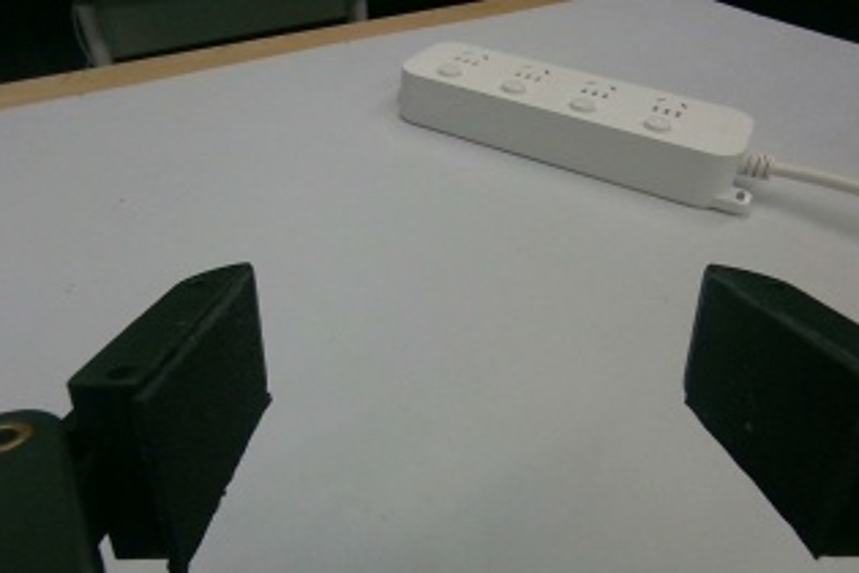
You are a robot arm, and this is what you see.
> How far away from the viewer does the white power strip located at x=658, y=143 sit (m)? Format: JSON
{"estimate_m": 0.306}
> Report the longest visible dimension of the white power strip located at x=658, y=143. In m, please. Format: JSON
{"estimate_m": 0.193}
